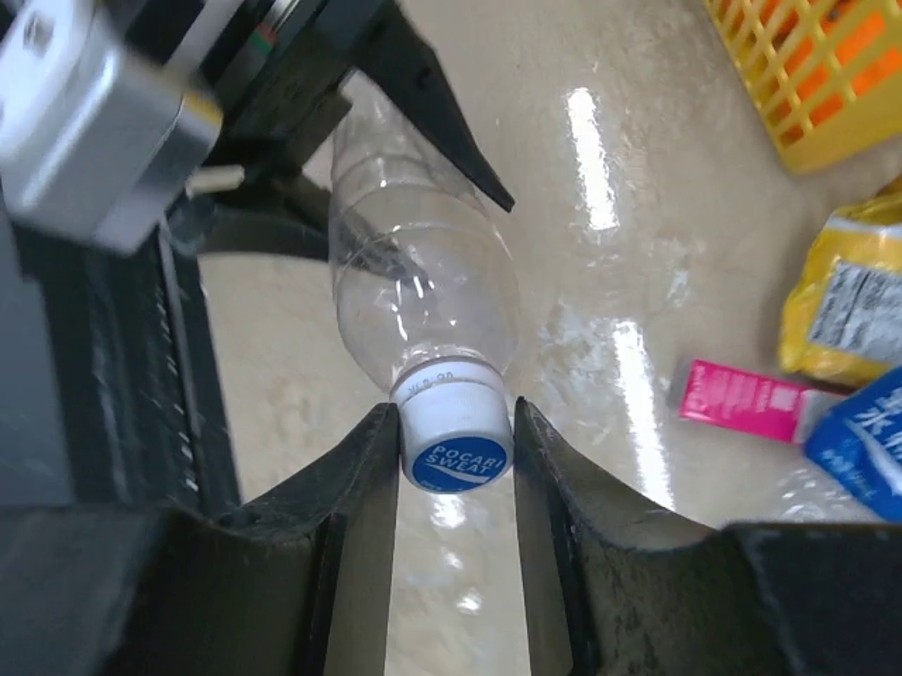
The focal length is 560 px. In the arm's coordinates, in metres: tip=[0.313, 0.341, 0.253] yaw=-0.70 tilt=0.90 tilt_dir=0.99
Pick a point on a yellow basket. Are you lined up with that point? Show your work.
Yellow basket: at (819, 62)
Going straight down, the gripper lands at: (456, 413)
Offset right in the image ≈ 0.147 m
Offset up in the image ≈ 0.148 m
Image right, in the arm's axes = (cos(yaw), sin(yaw)) = (cos(-0.70), sin(-0.70)) = (0.765, -0.644)
Image up, in the arm's axes = (-sin(yaw), cos(yaw)) = (0.644, 0.765)
Move = offset right × image right + offset up × image up = 0.147 × (0.765, -0.644) + 0.148 × (0.644, 0.765) = (0.208, 0.019) m
New position = tip + move = (0.313, 0.341) + (0.208, 0.019) = (0.521, 0.360) m
Distance to move = √(0.208² + 0.019²) = 0.209 m
Lined up (within 0.02 m)? 0.209 ≥ 0.02, so no
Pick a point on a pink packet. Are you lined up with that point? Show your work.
Pink packet: at (725, 397)
Going straight down, the gripper lands at: (456, 413)
Offset right in the image ≈ 0.130 m
Offset up in the image ≈ -0.010 m (measured in the arm's xy plane; from this camera angle, the point appears above the landing spot)
Image right, in the arm's axes = (cos(yaw), sin(yaw)) = (cos(-0.70), sin(-0.70)) = (0.765, -0.644)
Image up, in the arm's axes = (-sin(yaw), cos(yaw)) = (0.644, 0.765)
Move = offset right × image right + offset up × image up = 0.130 × (0.765, -0.644) + (-0.010) × (0.644, 0.765) = (0.093, -0.091) m
New position = tip + move = (0.313, 0.341) + (0.093, -0.091) = (0.406, 0.250) m
Distance to move = √(0.093² + (-0.091)²) = 0.130 m
Lined up (within 0.02 m)? 0.130 ≥ 0.02, so no
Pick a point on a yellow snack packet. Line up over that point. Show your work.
Yellow snack packet: at (840, 337)
Going straight down, the gripper lands at: (456, 413)
Offset right in the image ≈ 0.194 m
Offset up in the image ≈ 0.025 m
Image right, in the arm's axes = (cos(yaw), sin(yaw)) = (cos(-0.70), sin(-0.70)) = (0.765, -0.644)
Image up, in the arm's axes = (-sin(yaw), cos(yaw)) = (0.644, 0.765)
Move = offset right × image right + offset up × image up = 0.194 × (0.765, -0.644) + 0.025 × (0.644, 0.765) = (0.165, -0.106) m
New position = tip + move = (0.313, 0.341) + (0.165, -0.106) = (0.478, 0.235) m
Distance to move = √(0.165² + (-0.106)²) = 0.196 m
Lined up before the move (within 0.02 m)? 0.196 ≥ 0.02, so no
